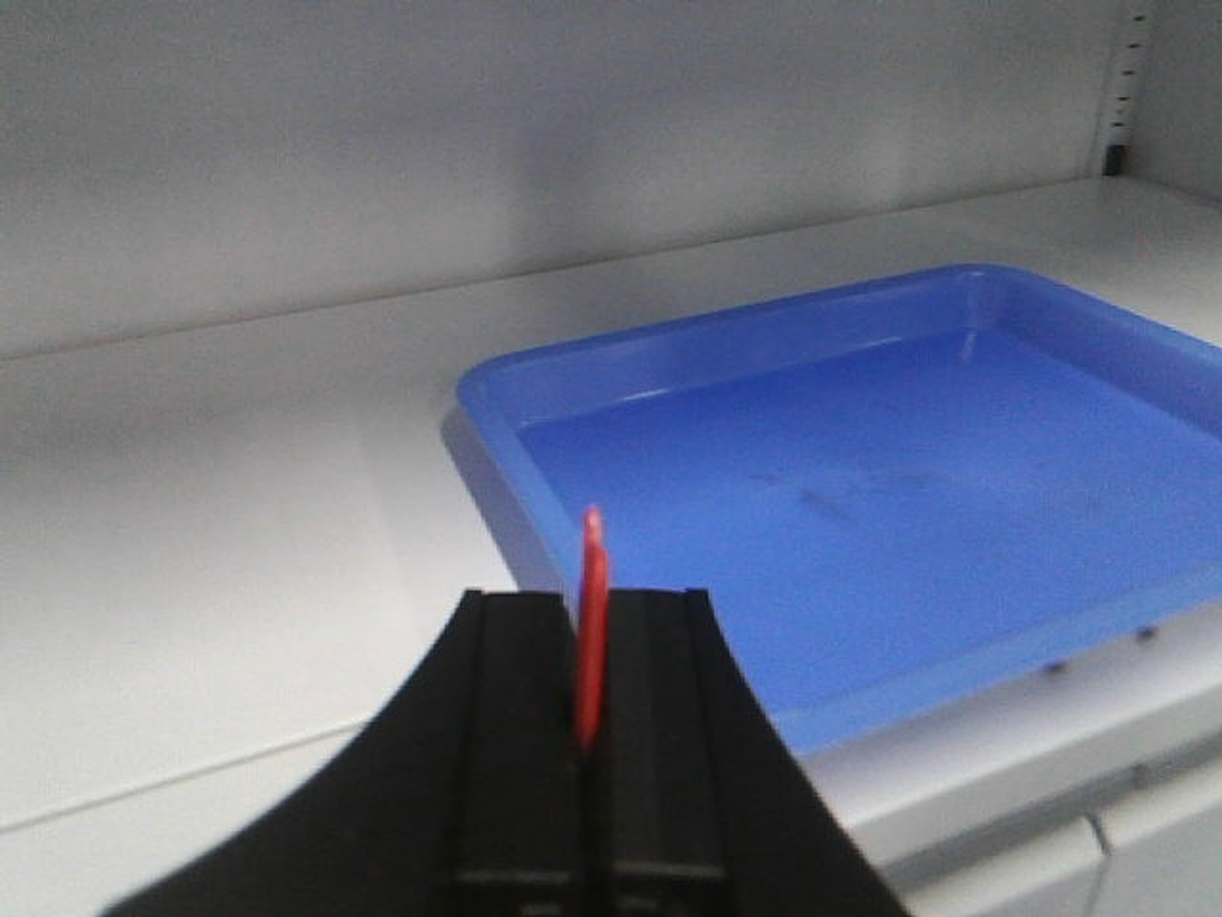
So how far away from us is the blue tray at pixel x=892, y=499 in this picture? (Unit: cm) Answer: approximately 38.2 centimeters
